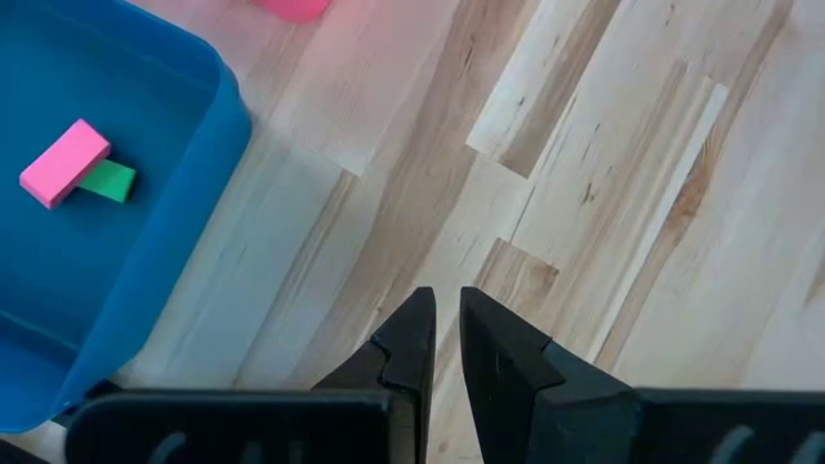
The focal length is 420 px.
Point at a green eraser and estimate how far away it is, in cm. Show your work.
Position in the image: (110, 179)
Edges: (92, 172), (130, 187)
Span in the image = √((130 − 92)² + (187 − 172)²) = 41 px
Actual span ≈ 2.2 cm
Depth = focal length × actual span / span in the image = 420 × 2.2 / 41 = 22.5 cm
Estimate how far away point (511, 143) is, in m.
0.251
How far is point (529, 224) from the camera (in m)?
0.250
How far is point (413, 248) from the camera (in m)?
0.246
